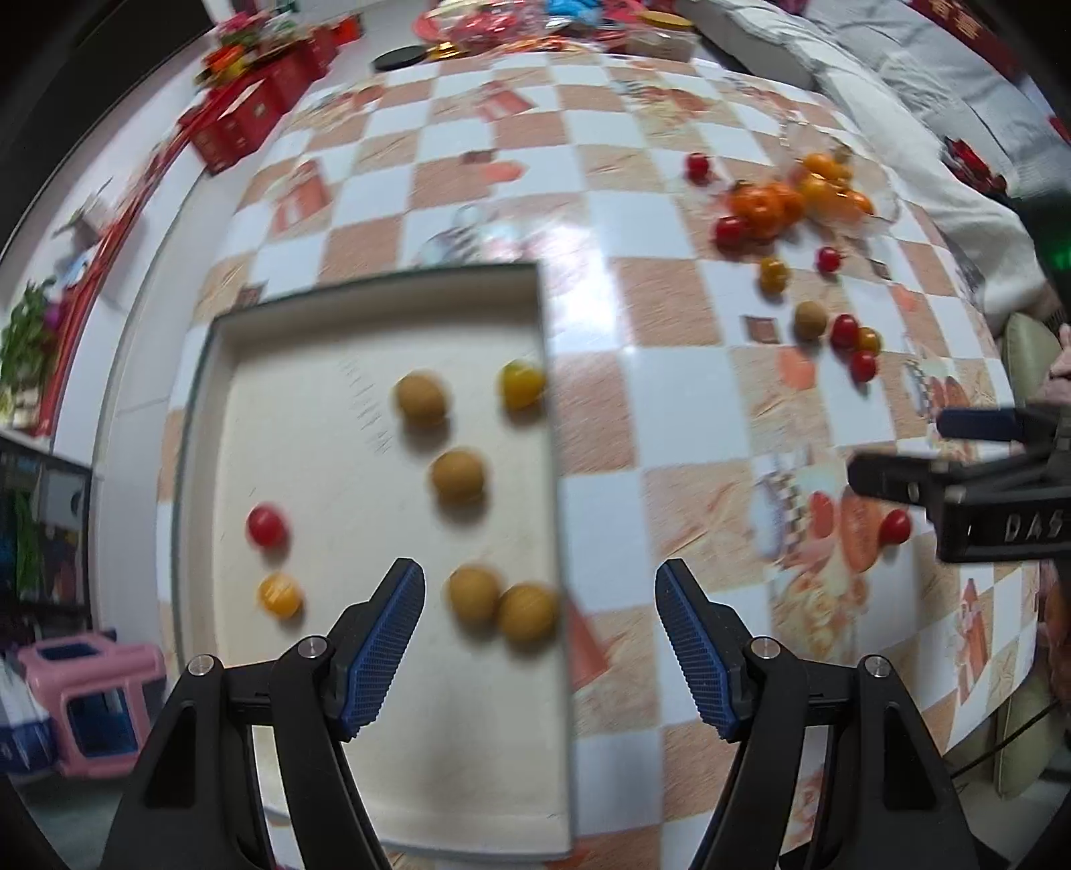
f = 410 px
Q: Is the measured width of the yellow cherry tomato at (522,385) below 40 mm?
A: Yep
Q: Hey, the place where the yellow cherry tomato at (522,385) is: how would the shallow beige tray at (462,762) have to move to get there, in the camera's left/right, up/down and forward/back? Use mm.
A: right 30; up 186; forward 29
